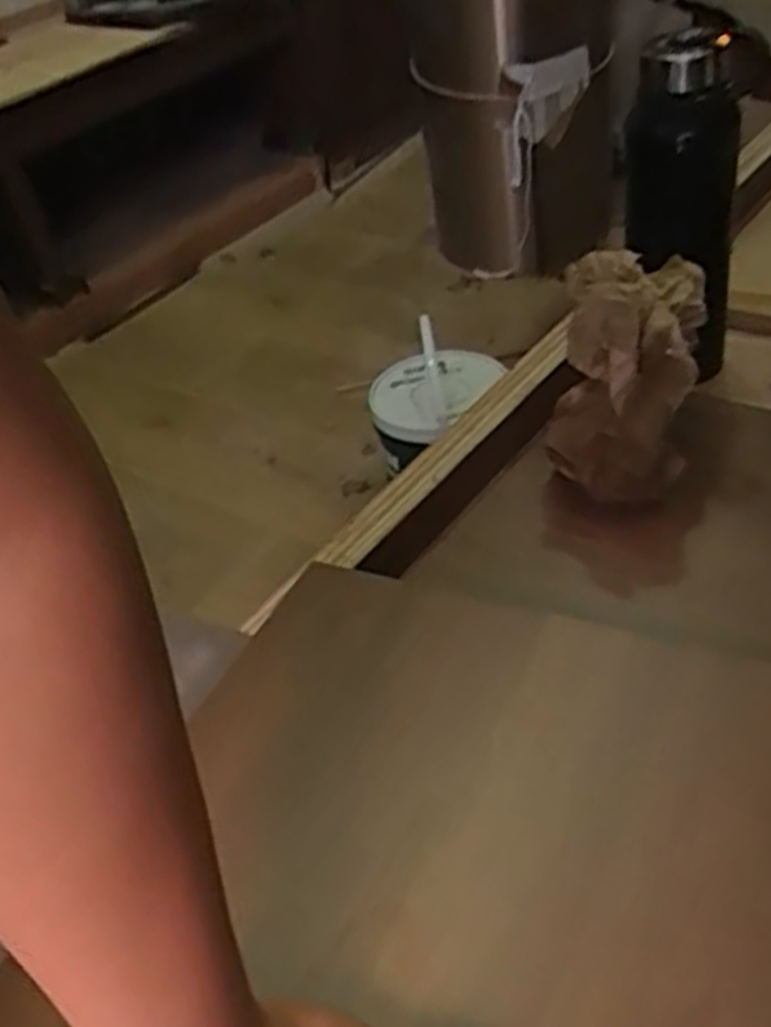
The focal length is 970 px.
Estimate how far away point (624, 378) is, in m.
0.652
